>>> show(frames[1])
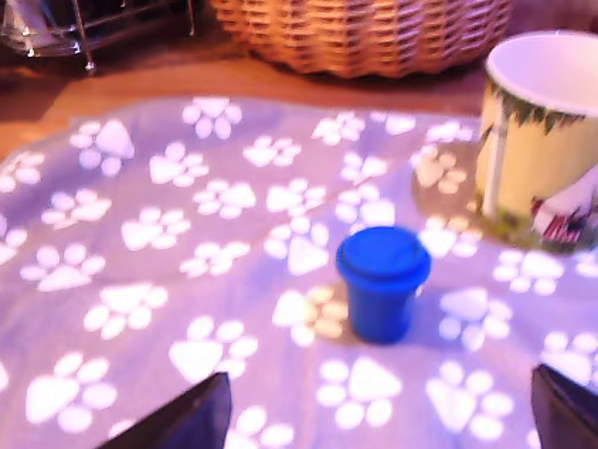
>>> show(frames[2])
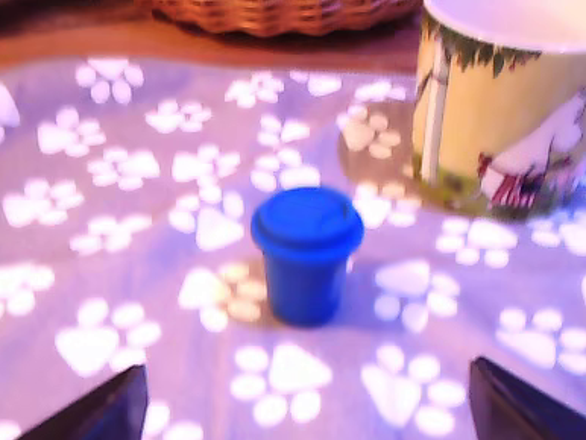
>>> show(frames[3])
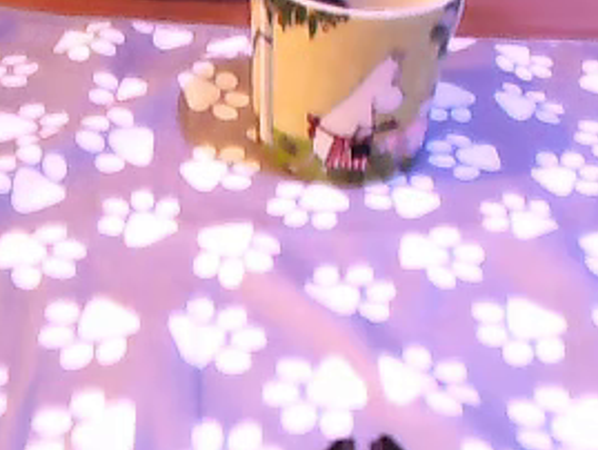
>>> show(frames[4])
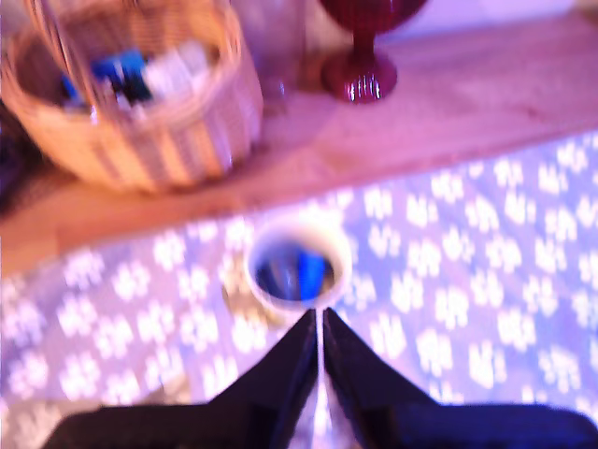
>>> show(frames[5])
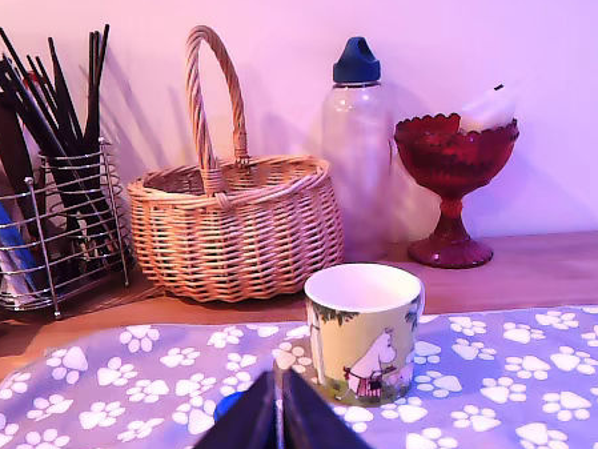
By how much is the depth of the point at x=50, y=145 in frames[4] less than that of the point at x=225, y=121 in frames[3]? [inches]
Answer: 2.8
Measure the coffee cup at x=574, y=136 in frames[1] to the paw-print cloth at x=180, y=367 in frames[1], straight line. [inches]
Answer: 7.1
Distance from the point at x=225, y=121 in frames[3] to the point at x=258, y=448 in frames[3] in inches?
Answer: 7.0
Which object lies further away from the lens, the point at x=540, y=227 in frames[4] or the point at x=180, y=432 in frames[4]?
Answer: point at x=540, y=227 in frames[4]
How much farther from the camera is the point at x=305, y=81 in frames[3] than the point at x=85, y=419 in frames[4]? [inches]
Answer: 12.5
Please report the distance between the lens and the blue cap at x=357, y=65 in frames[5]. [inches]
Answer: 25.7
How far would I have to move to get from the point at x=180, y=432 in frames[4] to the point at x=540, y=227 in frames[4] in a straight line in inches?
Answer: 17.1
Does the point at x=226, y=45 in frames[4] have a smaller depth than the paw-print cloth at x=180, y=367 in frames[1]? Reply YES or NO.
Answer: NO
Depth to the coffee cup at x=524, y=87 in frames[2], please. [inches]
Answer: 9.6
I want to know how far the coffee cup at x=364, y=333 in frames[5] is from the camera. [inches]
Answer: 15.1
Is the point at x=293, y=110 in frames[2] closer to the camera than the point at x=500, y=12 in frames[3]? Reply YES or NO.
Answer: YES
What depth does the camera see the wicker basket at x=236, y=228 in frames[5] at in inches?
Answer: 21.6
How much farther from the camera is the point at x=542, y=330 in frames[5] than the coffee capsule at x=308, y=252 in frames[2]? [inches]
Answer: 11.3
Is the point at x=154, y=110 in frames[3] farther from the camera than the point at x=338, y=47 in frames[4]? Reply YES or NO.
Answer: NO
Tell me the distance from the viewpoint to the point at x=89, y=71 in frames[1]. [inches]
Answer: 18.1
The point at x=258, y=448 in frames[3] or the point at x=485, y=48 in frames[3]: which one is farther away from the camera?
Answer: point at x=485, y=48 in frames[3]
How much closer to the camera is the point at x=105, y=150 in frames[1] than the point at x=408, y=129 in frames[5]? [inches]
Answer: 11.0
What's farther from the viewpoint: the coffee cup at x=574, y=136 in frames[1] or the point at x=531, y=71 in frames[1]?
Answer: point at x=531, y=71 in frames[1]
